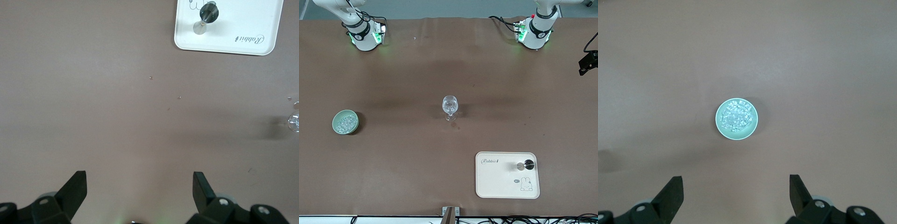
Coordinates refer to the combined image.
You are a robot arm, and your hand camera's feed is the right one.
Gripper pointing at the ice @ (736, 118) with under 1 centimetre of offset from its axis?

No.

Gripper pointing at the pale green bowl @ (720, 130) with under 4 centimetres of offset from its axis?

No.

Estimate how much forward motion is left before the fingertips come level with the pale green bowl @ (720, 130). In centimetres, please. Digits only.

41.9

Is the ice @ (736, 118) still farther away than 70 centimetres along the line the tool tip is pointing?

No.

